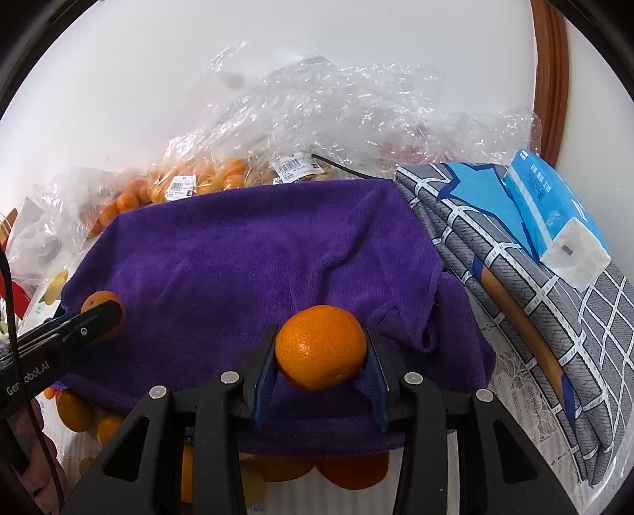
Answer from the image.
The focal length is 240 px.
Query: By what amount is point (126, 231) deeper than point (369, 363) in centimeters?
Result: Point (126, 231) sits 13 cm further back.
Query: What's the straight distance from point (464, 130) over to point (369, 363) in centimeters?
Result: Estimated: 40 cm.
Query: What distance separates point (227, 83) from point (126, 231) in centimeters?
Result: About 26 cm.
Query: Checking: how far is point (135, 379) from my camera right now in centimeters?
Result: It's about 12 cm away.
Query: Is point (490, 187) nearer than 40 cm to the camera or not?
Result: Yes
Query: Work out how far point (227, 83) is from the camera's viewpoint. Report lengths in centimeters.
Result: It's roughly 27 cm from the lens.
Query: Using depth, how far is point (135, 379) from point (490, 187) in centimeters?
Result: Roughly 37 cm.
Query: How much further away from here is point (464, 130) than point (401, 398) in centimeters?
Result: By about 23 cm.
